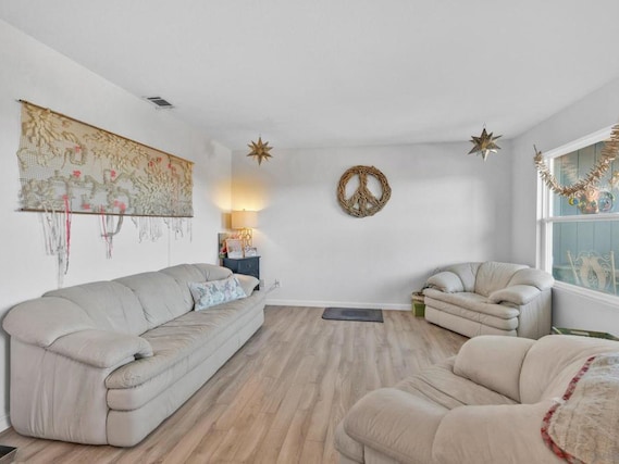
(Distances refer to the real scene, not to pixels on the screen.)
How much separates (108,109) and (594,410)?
12.1 ft

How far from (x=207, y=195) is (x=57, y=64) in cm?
240

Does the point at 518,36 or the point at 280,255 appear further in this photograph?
the point at 280,255

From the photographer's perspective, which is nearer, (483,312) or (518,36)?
(518,36)

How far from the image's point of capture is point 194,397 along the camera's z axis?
99.4 inches

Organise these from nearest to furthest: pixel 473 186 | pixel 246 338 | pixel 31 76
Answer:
pixel 31 76, pixel 246 338, pixel 473 186

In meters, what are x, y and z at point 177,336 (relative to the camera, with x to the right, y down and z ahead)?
(-1.01, 0.80, 2.55)

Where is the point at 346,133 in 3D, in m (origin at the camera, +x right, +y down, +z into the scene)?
(0.51, -1.34, 4.39)

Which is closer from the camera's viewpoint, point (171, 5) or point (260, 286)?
point (171, 5)

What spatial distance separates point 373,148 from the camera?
16.6 ft

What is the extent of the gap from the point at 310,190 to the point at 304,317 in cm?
199

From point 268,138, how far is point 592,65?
3621 millimetres

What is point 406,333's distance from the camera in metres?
3.97

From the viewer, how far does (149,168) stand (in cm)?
350

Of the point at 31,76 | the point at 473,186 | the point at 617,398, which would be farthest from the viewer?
the point at 473,186

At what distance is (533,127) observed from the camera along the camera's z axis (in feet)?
13.3

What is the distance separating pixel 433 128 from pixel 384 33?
232cm

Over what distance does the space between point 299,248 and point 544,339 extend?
391 centimetres

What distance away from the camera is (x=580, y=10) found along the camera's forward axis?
1.85 m

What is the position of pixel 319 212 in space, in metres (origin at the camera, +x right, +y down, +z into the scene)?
(0.16, -0.32, 5.24)

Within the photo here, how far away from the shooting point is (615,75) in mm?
2619

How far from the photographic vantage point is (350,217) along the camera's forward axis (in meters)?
5.15
